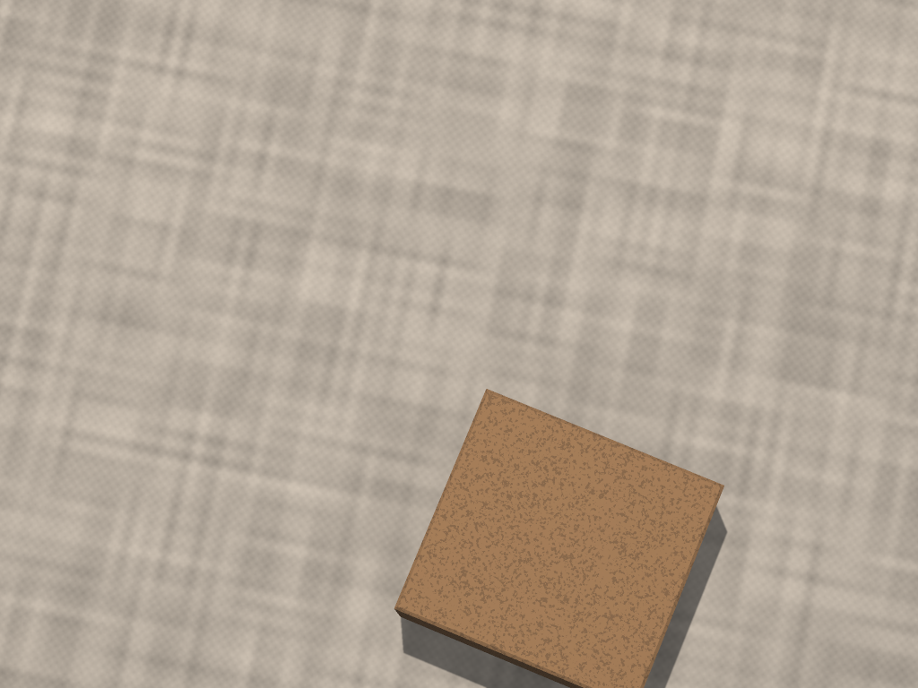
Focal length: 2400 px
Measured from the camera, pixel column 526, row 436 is 582 mm away.
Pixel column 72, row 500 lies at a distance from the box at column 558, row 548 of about 129 mm.
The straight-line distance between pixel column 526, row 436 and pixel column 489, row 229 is 68 mm.
